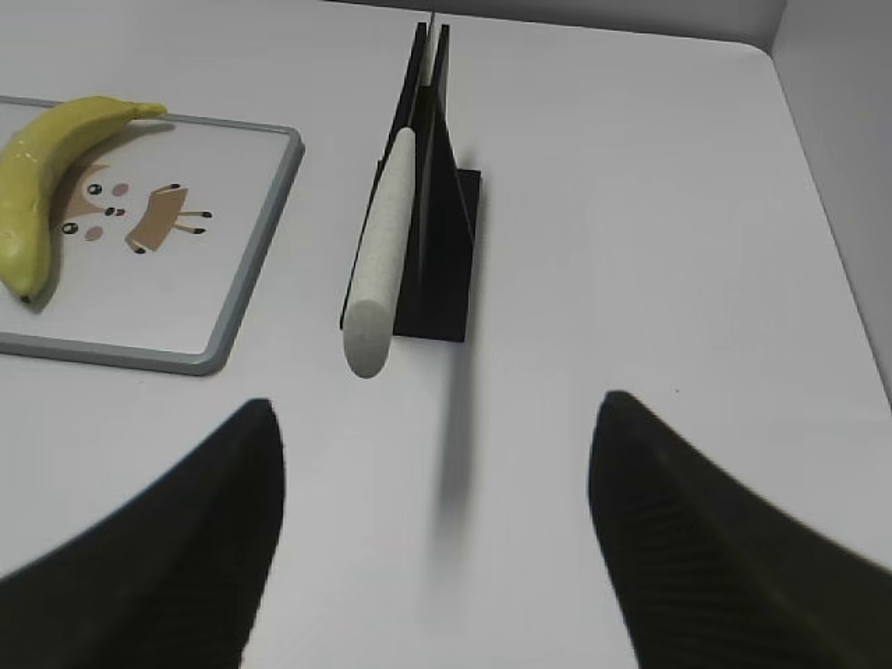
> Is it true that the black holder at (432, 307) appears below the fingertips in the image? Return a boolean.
False.
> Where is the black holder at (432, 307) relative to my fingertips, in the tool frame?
Go 0.001 m to the left, 0.103 m down and 0.290 m forward.
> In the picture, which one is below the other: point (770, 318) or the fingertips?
In the picture, the fingertips are below point (770, 318).
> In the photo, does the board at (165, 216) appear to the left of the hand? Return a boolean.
true
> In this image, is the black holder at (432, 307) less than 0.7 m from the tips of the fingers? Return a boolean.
true
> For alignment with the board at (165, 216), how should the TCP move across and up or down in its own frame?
Aligning the claw with the board at (165, 216) in the tool frame takes 0.178 m to the left and 0.061 m down.
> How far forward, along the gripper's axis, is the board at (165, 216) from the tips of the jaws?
Estimated 0.348 m.
